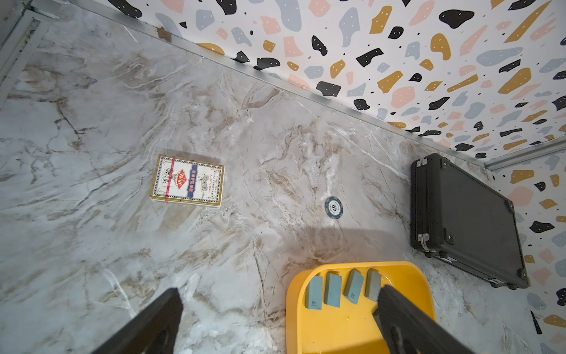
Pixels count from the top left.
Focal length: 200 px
<question>Do I correct left or right to get aligned with the small round poker chip?</question>
<answer>Right</answer>
<question>Estimate the distance between the camera and the small round poker chip.</question>
<answer>Around 37cm</answer>
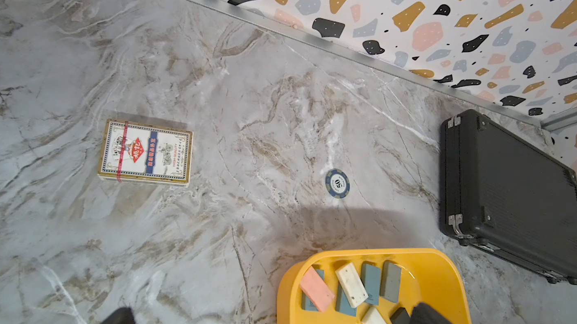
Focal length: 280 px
<question>Do I correct left or right to get aligned with the round chip?</question>
<answer>Right</answer>
<question>Estimate the distance between the camera and the round chip.</question>
<answer>Around 40cm</answer>
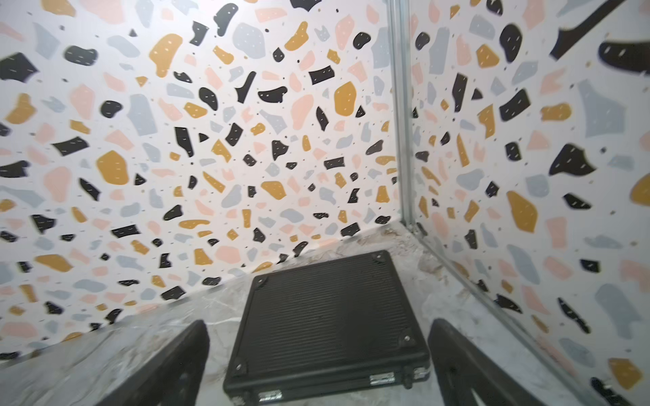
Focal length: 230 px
<question>Do I correct left or right to get aligned with the black latched case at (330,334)?</question>
<answer>Right</answer>
<question>Estimate the distance between the camera and the black latched case.</question>
<answer>Around 35cm</answer>
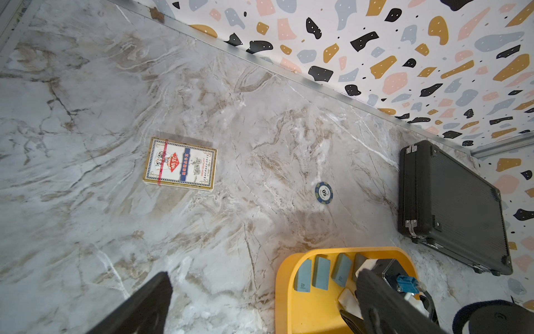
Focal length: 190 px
<question>Do I correct left or right to get aligned with the poker chip?</question>
<answer>Right</answer>
<question>Estimate the distance between the camera and the poker chip.</question>
<answer>Around 36cm</answer>
